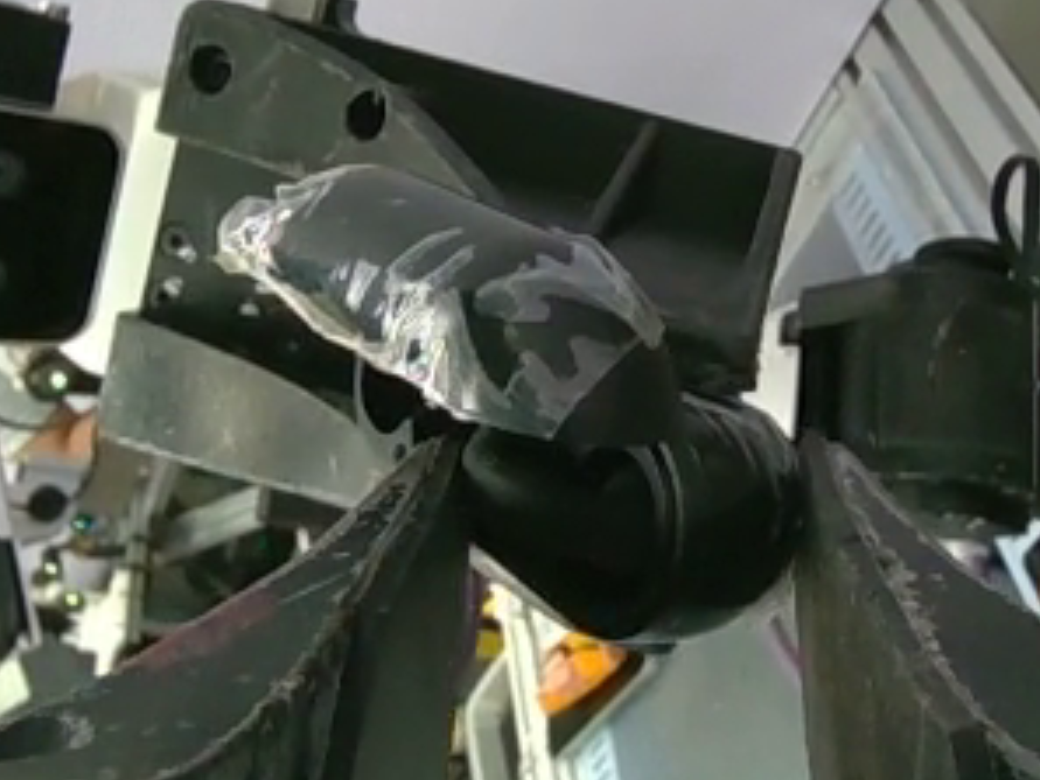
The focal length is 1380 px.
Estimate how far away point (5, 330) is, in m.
0.238
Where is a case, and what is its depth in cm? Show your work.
Pixel: (656, 543)
Opposite edges: (628, 448), (657, 638)
Size in pixels = √((657 − 628)² + (638 − 448)²) = 192 px
Real size ≈ 1.9 cm
Depth = focal length × real size / size in pixels = 1380 × 1.9 / 192 = 13.7 cm
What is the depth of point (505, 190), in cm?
21.0
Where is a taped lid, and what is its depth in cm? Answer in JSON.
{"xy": [446, 309], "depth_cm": 12.6}
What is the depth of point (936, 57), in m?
0.678
